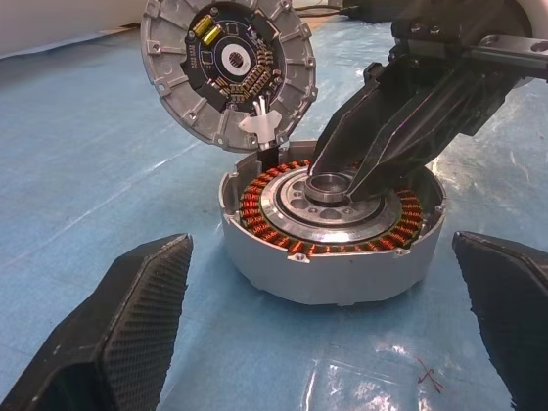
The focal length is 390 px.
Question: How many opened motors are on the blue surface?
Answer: There is one opened motor.

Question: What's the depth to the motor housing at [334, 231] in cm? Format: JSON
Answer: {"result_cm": 14.5}

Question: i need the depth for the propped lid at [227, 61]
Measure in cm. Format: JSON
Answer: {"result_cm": 19.0}

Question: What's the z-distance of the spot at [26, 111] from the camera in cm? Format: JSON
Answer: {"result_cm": 35.4}

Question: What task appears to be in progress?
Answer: Assembling or disassembling a motor

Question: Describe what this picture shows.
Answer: An opened motor with a ring of copper coils sits on a blue surface, its round cover with a circuit board standing up behind it, while a black gripper reaches into it from the right.

